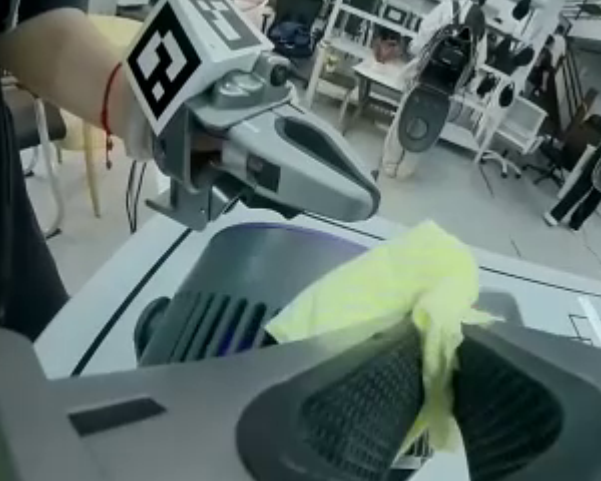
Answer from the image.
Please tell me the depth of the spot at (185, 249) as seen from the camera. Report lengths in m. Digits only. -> 0.38
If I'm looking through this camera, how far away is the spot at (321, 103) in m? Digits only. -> 3.00
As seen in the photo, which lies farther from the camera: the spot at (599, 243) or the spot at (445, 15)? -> spot at (599, 243)
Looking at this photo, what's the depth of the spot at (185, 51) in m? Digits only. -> 0.17
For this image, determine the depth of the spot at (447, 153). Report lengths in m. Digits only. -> 2.94
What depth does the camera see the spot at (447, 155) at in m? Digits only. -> 2.89
